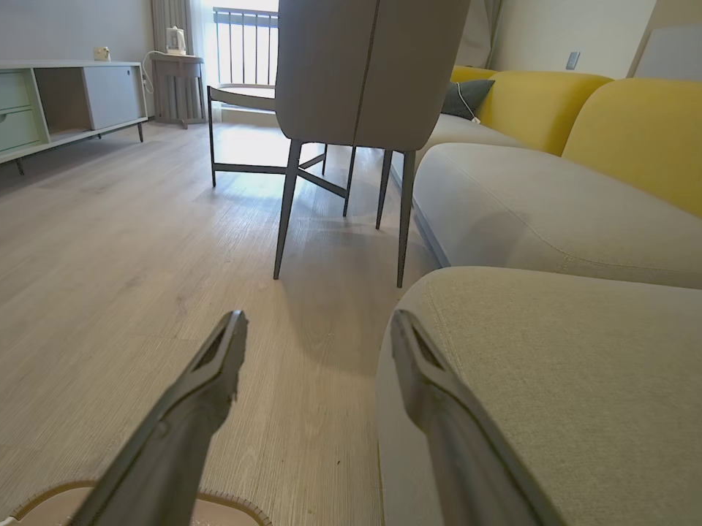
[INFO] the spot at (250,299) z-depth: 99.5 centimeters
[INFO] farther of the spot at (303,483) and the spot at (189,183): The spot at (189,183)
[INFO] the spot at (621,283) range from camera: 53.0 centimeters
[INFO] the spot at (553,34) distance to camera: 247.8 centimeters
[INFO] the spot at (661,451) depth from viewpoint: 26.9 centimeters
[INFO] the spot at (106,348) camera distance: 77.0 centimeters
